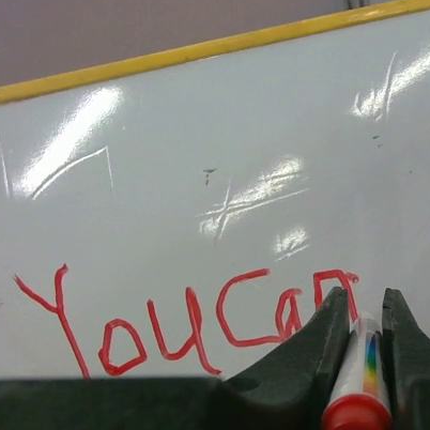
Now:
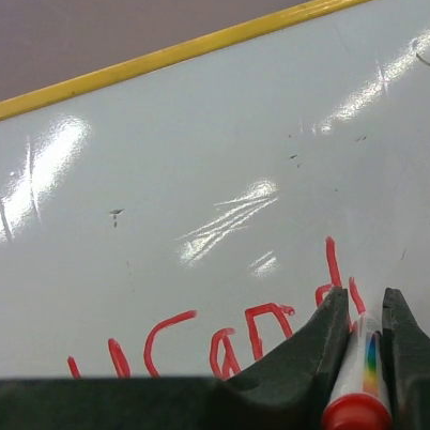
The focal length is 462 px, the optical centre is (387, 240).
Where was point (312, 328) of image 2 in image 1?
on the gripper
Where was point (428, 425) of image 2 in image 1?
on the gripper
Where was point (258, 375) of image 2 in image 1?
on the gripper
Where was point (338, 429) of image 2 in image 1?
on the gripper
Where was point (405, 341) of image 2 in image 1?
on the gripper
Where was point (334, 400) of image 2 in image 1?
on the gripper
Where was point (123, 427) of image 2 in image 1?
on the gripper
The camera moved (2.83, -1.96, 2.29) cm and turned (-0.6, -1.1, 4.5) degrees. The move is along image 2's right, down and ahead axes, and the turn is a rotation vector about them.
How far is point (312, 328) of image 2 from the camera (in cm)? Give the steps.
In image 1: it moves with the camera, so can't triangulate
Depth by eye ≈ 10.8 cm
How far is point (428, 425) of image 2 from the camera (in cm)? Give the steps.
In image 1: it moves with the camera, so can't triangulate
Depth by eye ≈ 3.4 cm
